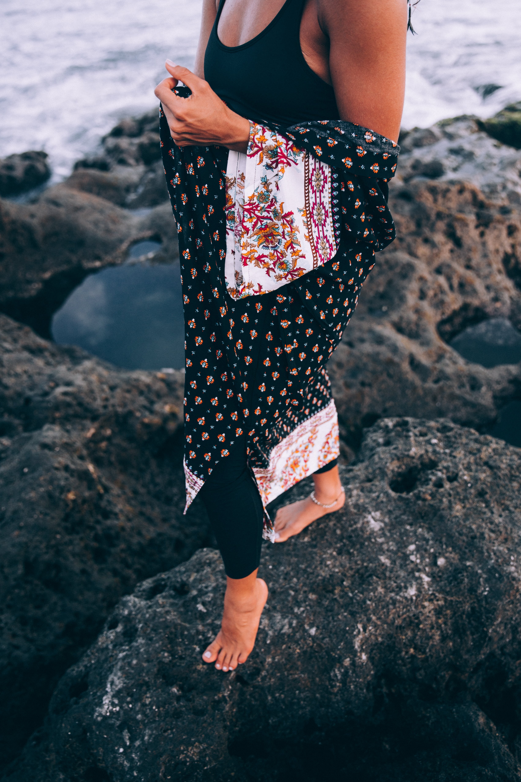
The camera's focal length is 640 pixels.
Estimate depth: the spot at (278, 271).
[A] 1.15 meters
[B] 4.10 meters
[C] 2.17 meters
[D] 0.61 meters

[A]

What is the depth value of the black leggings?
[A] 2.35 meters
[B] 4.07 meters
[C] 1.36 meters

[C]

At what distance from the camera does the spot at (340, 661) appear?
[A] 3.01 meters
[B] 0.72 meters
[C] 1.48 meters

[C]

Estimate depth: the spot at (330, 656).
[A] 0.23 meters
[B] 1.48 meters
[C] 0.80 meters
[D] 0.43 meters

[B]

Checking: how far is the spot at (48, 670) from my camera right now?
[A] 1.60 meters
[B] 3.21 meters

[A]

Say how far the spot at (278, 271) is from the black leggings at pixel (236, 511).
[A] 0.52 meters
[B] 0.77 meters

[A]

